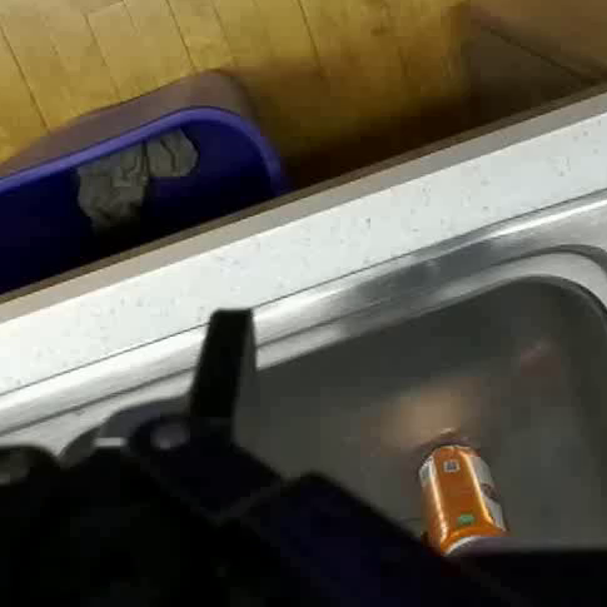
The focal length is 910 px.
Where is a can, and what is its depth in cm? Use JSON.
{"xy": [457, 494], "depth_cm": 65.5}
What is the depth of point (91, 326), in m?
0.520
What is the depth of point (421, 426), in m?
0.688
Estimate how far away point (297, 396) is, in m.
0.678
